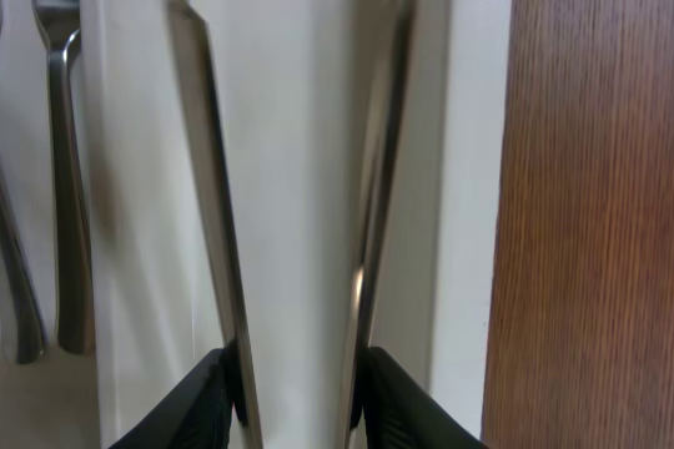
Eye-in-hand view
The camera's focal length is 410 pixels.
how far left or right do the fingers have to go to be in line with the metal utensil at pixel x=76, y=307
In m, please. Answer in JSON. Positive means right.
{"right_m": -0.093}
Along the gripper's forward direction, how far do the fingertips have left to the metal utensil at pixel x=76, y=307, in m? Answer in JSON.
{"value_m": 0.066}
